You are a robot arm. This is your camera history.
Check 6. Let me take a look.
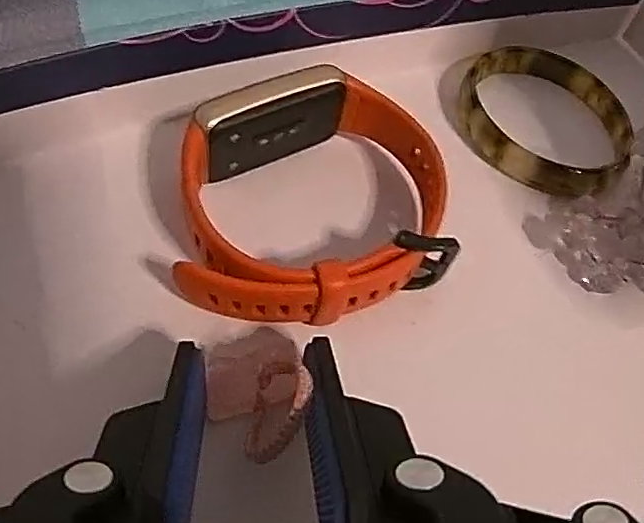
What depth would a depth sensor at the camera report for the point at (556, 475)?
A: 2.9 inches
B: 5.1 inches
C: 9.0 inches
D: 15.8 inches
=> B
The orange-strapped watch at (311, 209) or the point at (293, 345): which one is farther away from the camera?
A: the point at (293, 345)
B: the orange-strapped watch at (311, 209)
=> B
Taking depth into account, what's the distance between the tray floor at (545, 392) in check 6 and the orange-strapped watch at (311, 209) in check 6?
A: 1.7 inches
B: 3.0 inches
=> B
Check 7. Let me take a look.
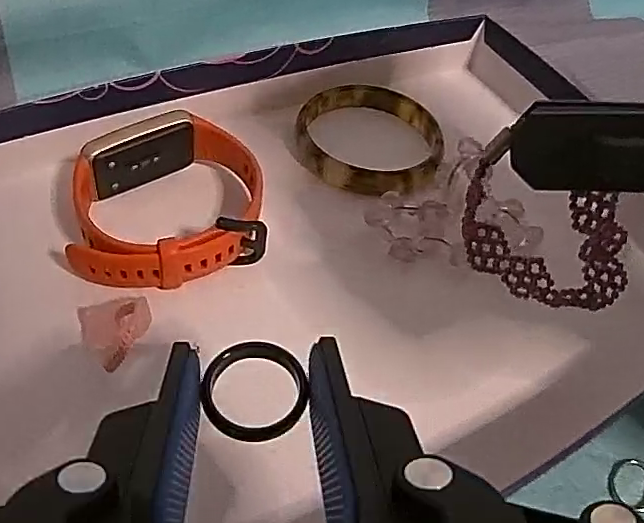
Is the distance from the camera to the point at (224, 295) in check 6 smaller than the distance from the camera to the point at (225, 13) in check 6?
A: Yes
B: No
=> A
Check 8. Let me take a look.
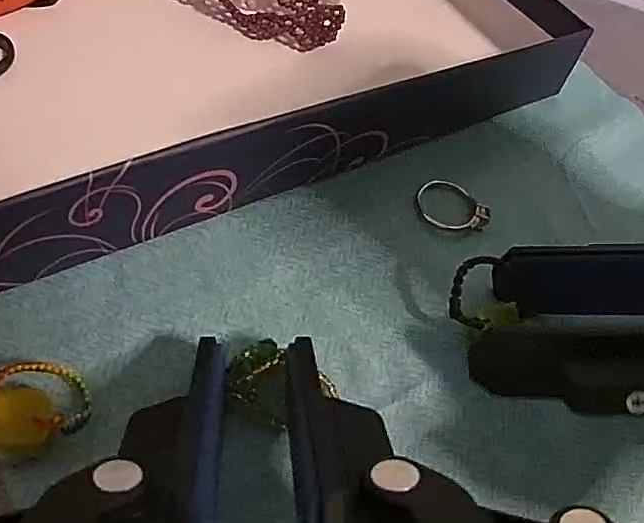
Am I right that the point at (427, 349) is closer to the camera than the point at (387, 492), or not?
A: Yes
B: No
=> B
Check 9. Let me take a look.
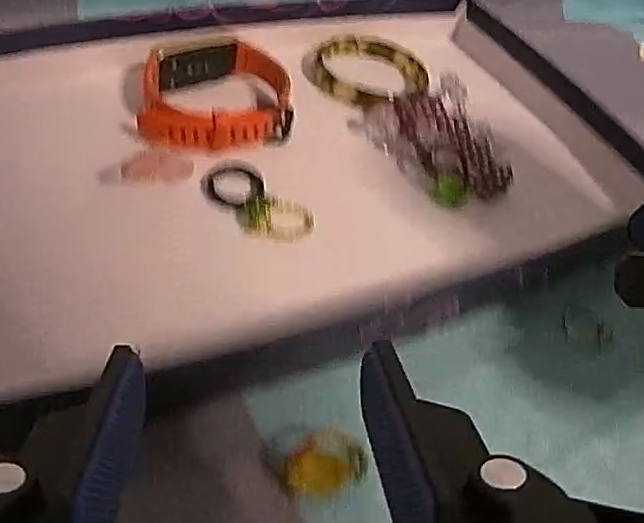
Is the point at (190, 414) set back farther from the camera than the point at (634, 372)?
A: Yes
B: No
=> B
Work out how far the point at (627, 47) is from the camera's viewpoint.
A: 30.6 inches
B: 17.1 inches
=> B
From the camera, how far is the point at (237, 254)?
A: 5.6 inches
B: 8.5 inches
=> B
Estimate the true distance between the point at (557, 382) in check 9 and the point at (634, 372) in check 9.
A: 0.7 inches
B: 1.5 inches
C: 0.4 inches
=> B
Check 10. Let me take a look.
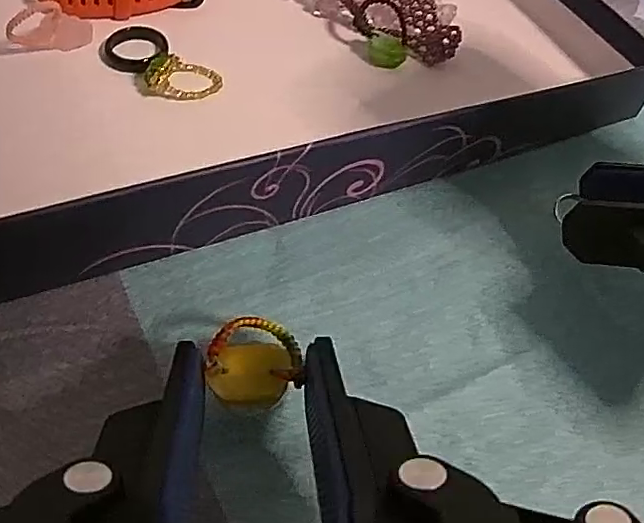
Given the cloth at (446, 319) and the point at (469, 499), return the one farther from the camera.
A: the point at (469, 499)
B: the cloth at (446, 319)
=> B
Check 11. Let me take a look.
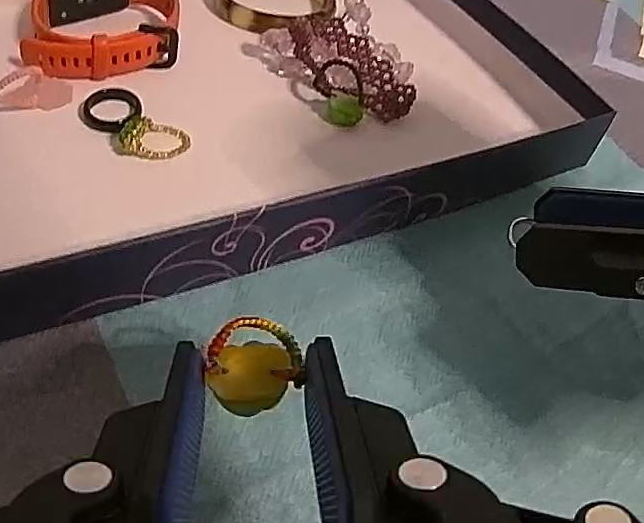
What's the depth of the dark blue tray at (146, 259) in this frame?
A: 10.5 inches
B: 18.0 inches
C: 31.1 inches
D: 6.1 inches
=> D
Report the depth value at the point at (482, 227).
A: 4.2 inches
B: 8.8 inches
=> B
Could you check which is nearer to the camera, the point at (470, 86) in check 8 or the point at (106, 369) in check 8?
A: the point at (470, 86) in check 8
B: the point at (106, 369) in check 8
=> B
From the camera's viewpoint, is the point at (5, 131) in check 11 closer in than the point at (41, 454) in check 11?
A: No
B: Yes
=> A
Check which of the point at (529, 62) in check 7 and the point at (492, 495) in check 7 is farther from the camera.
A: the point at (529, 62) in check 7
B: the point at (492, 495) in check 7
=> A
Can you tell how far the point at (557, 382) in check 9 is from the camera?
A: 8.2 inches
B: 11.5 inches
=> A
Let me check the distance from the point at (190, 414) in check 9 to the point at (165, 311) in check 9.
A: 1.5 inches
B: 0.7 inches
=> A
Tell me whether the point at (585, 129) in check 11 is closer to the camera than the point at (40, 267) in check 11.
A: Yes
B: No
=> B
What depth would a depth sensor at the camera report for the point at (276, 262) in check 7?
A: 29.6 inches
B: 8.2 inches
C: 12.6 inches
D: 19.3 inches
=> B
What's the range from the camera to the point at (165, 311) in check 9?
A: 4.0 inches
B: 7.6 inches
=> B
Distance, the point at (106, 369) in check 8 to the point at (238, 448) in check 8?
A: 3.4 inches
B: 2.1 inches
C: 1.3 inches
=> C
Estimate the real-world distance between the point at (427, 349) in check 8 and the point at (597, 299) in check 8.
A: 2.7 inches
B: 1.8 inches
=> B
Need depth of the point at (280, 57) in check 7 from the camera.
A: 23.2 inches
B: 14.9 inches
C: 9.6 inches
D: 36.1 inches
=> C
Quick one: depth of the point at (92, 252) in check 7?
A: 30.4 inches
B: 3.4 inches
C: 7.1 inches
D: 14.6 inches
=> C
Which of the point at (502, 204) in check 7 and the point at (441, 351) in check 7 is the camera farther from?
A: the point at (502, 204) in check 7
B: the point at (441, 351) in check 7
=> A
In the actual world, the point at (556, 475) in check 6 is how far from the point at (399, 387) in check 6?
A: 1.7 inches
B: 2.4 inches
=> A
